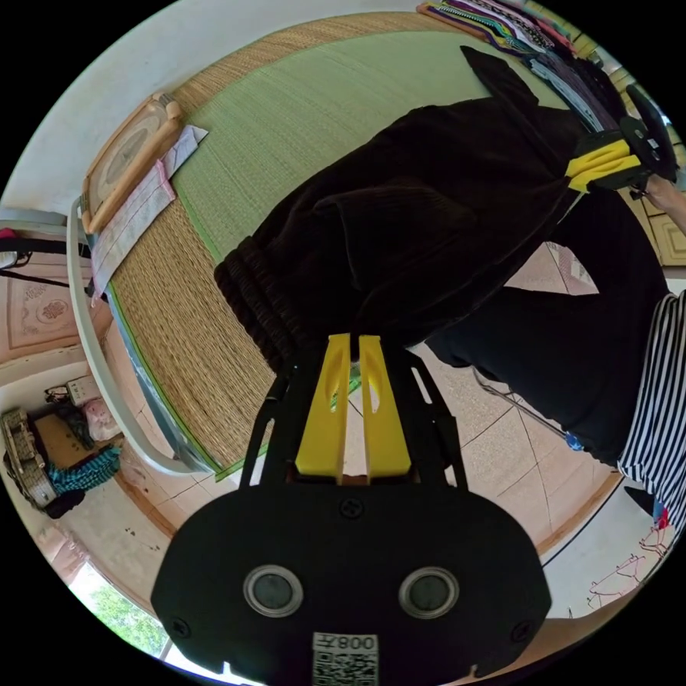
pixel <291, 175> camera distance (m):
0.287
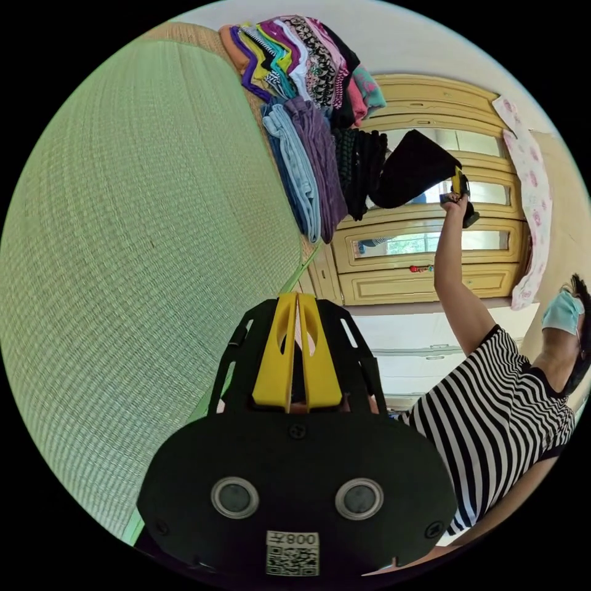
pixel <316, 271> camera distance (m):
1.628
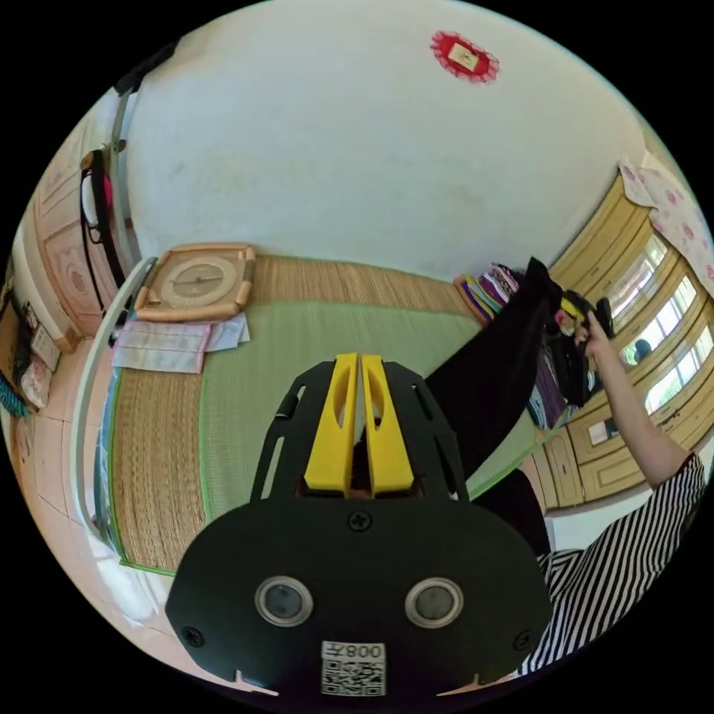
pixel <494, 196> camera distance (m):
0.688
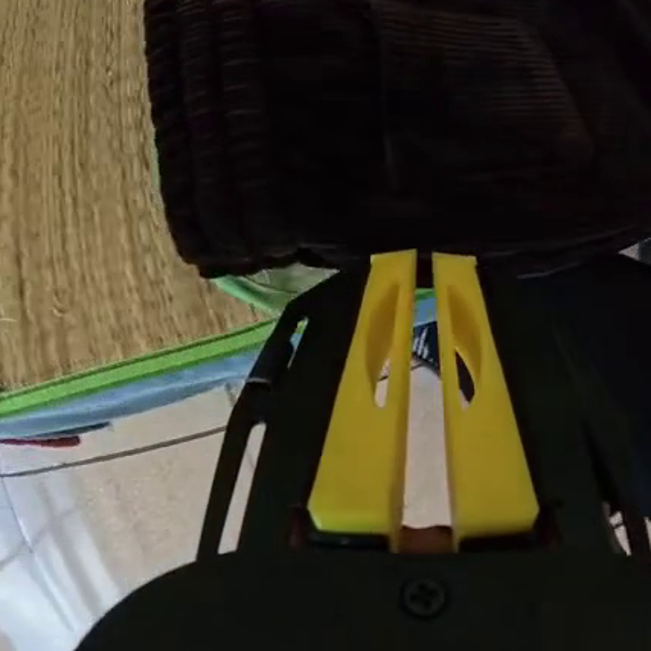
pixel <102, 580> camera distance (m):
0.920
